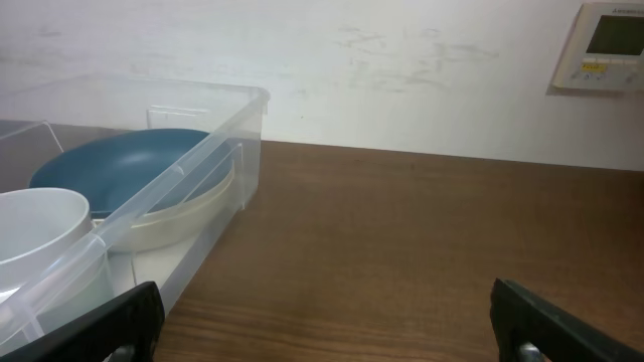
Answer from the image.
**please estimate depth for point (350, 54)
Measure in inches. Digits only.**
21.4

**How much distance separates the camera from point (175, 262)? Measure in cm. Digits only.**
30.3

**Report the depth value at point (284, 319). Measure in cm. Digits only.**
28.6

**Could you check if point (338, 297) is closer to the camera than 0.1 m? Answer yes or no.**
no

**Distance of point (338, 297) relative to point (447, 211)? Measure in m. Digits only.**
0.220

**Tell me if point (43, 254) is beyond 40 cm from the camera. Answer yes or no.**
no

